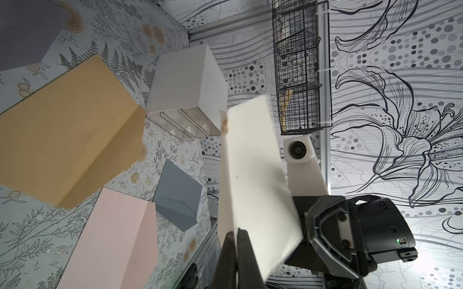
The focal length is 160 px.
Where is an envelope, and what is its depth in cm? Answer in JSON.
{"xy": [177, 195], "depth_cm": 48.5}
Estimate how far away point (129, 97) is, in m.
0.351
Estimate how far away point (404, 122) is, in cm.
49.2
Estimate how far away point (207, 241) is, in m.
0.640
